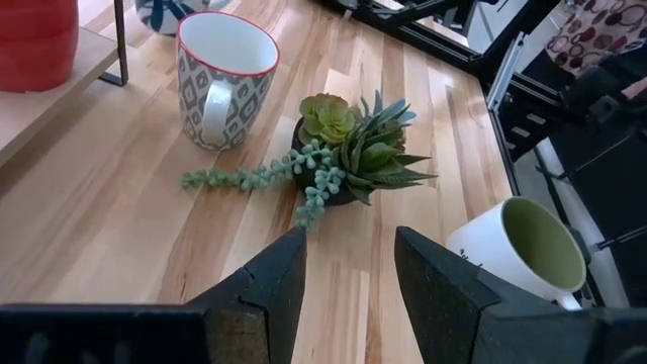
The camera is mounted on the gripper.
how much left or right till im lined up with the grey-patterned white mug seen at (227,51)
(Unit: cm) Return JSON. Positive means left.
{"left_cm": 10.4}
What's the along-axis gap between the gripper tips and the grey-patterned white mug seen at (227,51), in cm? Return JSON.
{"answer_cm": 23.6}
